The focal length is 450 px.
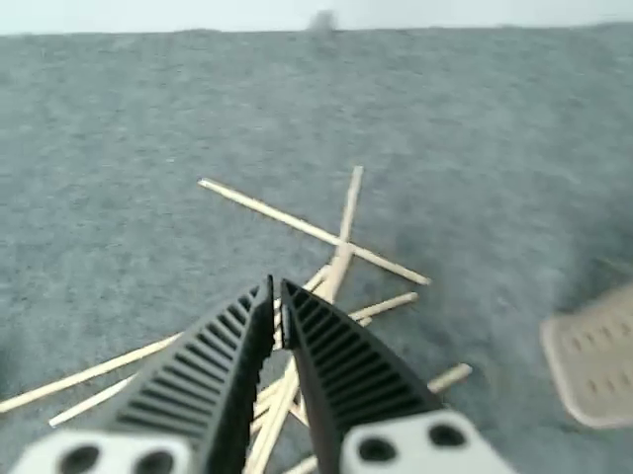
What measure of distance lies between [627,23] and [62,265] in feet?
1.660

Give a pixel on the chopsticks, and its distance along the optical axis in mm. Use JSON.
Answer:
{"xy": [342, 246], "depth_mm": 298}

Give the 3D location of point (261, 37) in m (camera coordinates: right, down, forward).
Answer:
(-0.038, -0.163, 0.374)

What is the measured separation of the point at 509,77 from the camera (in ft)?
1.207

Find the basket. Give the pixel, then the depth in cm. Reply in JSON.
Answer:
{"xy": [594, 356], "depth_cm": 26.4}

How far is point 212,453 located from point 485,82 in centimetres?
36.9

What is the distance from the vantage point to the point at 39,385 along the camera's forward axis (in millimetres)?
268

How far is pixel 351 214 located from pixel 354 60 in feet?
0.459

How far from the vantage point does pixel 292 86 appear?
0.362 metres

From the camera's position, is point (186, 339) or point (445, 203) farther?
point (445, 203)

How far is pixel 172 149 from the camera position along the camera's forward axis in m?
0.334

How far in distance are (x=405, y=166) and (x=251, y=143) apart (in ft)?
0.389

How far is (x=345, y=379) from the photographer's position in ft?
0.293

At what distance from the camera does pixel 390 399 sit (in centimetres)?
8.6

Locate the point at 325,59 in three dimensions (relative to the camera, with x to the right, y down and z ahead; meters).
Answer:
(0.015, -0.142, 0.369)

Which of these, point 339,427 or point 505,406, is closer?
point 339,427

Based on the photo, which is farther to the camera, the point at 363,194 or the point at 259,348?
the point at 363,194

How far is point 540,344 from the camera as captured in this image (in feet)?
0.928

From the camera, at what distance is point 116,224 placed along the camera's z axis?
30.8 centimetres
